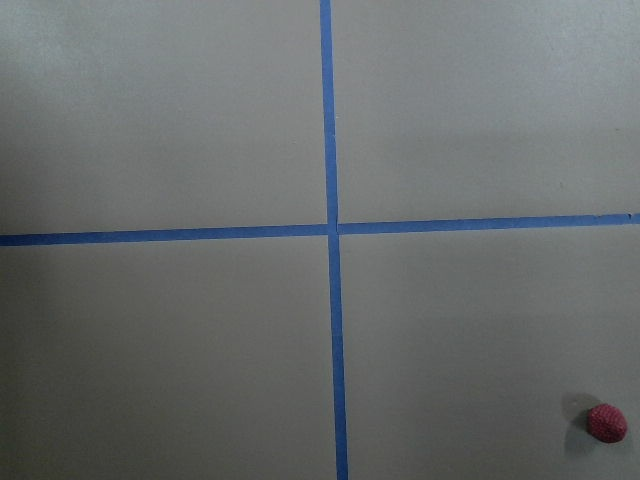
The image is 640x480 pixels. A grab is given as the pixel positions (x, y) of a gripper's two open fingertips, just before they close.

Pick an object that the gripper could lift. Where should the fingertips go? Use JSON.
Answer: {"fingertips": [[583, 445], [613, 392]]}

